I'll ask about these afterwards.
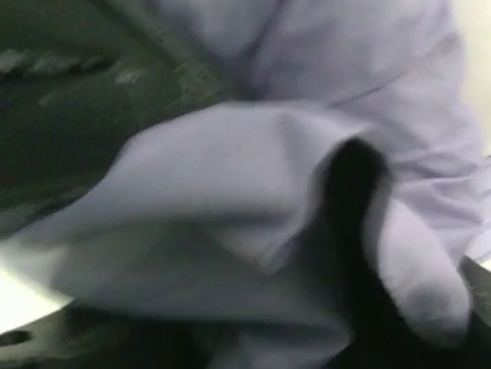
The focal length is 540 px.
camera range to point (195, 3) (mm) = 130
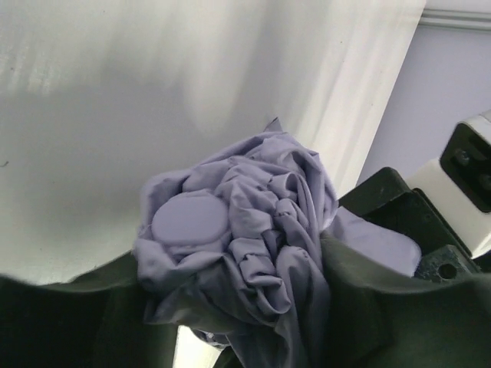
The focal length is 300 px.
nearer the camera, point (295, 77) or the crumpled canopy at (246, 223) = crumpled canopy at (246, 223)
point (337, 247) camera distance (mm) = 100
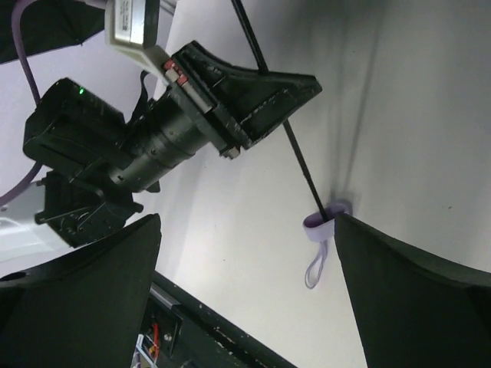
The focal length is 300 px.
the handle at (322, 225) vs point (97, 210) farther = handle at (322, 225)
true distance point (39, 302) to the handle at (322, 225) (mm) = 334
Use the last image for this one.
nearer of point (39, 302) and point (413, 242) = point (39, 302)
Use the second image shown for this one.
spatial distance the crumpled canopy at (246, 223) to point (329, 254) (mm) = 29
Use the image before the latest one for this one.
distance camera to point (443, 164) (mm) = 178
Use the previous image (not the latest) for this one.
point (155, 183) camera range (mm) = 98
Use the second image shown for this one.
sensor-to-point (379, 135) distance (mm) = 772
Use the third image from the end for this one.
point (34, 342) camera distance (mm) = 79
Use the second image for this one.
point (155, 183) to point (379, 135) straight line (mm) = 780
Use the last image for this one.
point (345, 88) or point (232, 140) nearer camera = point (232, 140)
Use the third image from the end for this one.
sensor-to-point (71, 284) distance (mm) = 99
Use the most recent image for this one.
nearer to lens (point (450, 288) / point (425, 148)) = point (450, 288)
